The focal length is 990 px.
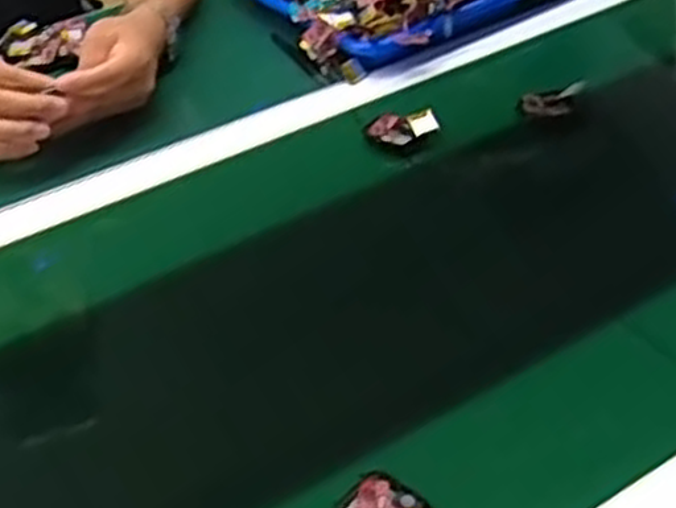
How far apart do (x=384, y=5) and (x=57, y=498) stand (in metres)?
0.72

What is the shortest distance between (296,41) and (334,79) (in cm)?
7.1

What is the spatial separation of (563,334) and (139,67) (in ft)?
2.59

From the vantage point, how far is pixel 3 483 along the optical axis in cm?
118.6

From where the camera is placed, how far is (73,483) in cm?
121.6

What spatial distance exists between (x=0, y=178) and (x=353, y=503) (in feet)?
1.41

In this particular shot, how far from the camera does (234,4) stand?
983 mm

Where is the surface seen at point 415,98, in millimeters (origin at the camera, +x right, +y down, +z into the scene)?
(71, -144, 907)

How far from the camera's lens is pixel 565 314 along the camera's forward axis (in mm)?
1367

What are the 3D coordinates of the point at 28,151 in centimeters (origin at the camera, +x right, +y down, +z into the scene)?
(-24.1, -8.0, 76.1)

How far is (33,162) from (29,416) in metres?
0.51

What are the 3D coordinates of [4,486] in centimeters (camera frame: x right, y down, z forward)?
(-39.5, 27.4, 118.7)

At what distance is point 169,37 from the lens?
34.11 inches

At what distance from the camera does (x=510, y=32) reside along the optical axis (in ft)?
3.06

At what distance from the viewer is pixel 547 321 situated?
1.37 m

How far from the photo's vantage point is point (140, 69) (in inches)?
31.15

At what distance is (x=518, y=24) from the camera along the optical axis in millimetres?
944
